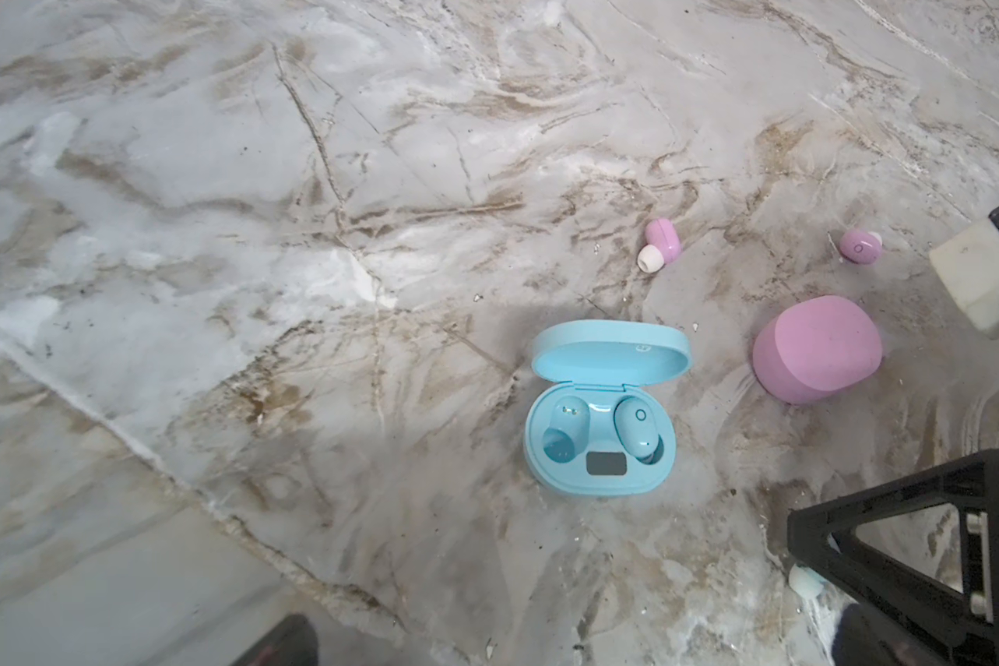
Where, right or left, would the shut pink case at x=817, y=347 be in a left-right mirrored copy of the picture?
left
If the centre marker had to be moved to sit on the shut pink case at x=817, y=347, should the marker go right or left?
right
